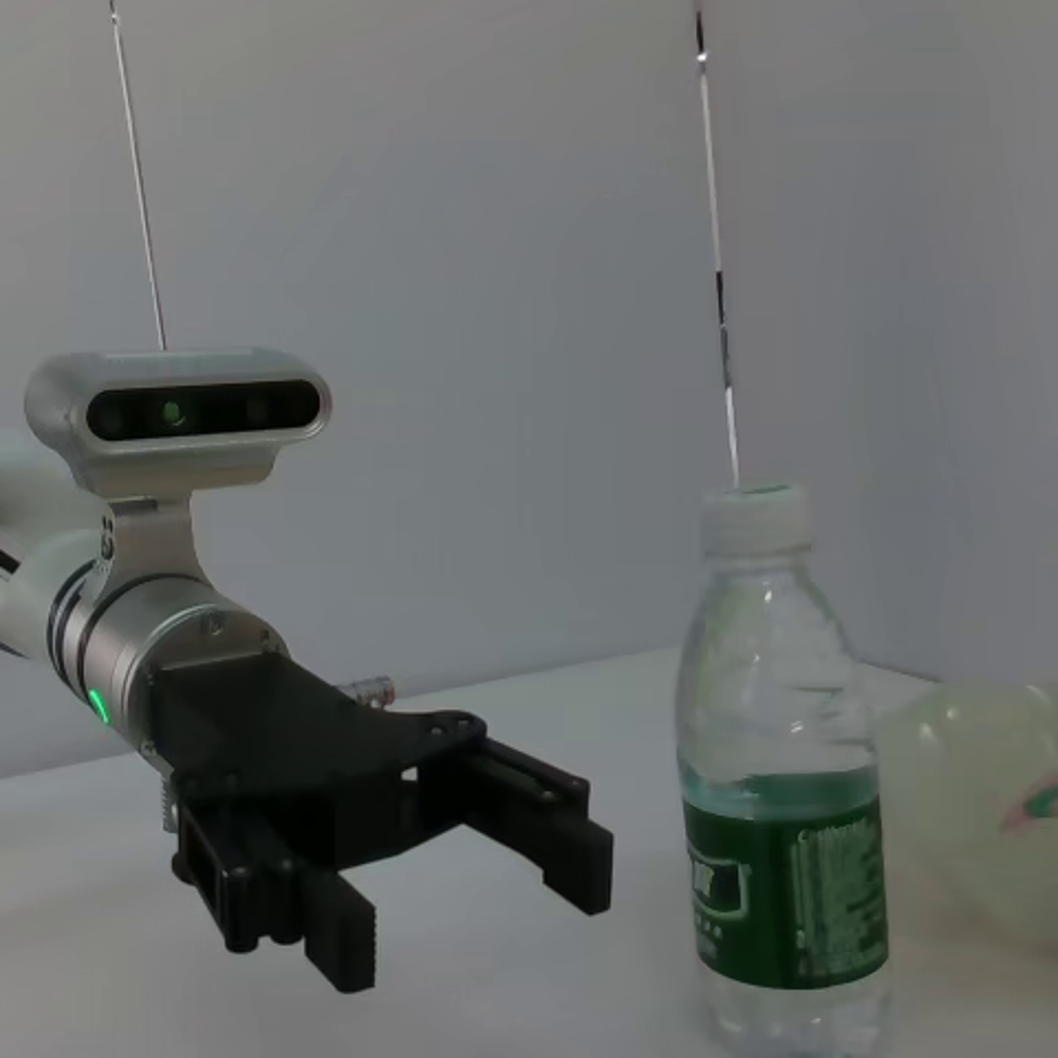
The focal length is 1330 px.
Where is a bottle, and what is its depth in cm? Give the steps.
Location: (776, 754)
Edge pixels: (682, 780), (876, 767)
Span in the image = sqrt((876 - 682)**2 + (780 - 767)**2) = 194 px
Actual span ~ 5.7 cm
Depth = focal length * actual span / span in the image = 1330 * 5.7 / 194 = 39.1 cm
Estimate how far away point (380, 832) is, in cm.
35.9
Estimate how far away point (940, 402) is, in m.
0.761
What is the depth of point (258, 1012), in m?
0.506
